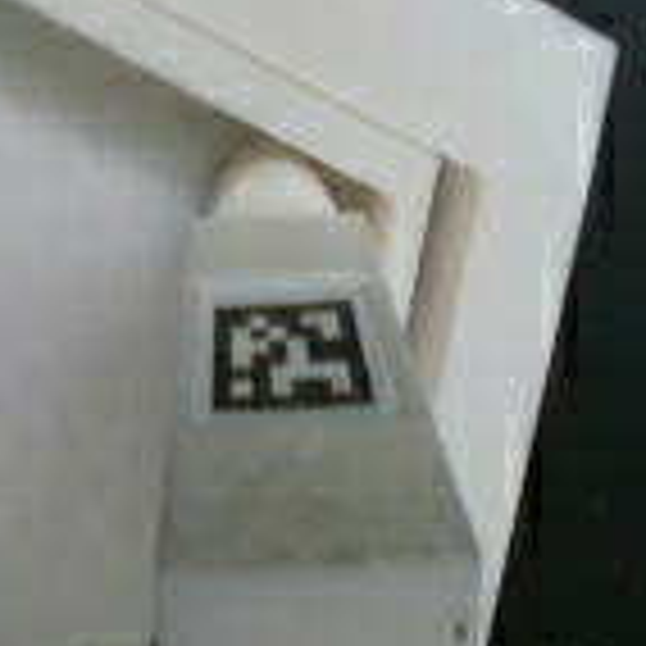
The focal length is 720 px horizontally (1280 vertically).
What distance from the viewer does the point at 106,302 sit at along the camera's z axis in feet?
0.531

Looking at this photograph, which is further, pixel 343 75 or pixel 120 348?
pixel 120 348

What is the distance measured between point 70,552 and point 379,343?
0.108 m

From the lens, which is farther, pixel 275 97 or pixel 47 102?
pixel 47 102

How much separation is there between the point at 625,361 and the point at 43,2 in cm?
13.9

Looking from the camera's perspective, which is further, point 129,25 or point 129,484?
point 129,484

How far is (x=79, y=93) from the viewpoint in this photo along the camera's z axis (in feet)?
0.507

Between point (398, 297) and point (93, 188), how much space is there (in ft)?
0.228

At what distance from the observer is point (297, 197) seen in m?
0.142

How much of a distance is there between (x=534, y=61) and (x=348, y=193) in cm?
3.7

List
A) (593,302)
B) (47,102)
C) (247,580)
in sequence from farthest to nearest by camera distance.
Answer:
(593,302), (47,102), (247,580)

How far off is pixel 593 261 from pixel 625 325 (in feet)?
0.041

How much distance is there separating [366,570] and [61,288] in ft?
0.370

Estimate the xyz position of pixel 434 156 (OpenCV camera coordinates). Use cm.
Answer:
(2.1, -1.8, 13.9)

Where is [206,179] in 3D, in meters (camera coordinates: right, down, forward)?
(-0.026, -0.018, 0.161)

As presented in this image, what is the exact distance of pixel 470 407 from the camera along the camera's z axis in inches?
5.79

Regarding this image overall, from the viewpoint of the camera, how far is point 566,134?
14.2cm

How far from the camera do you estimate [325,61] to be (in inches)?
5.26

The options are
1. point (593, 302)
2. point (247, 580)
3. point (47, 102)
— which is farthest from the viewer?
point (593, 302)

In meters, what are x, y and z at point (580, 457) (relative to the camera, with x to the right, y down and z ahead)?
(0.062, 0.019, 0.183)

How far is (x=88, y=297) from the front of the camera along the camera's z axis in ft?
0.529

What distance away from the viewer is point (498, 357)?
0.146 metres

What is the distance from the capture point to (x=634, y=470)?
0.607 ft
